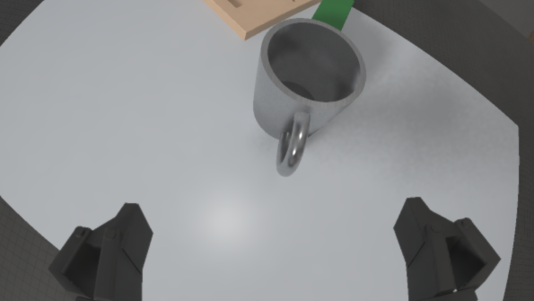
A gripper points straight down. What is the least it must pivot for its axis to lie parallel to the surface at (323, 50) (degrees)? 5
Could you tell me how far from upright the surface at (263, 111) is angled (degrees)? 6
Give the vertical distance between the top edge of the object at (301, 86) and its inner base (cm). 7.0
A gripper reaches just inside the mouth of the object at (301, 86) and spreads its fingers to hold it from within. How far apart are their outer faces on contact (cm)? 6.5
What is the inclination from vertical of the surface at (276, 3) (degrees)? 90
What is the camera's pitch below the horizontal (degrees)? 68
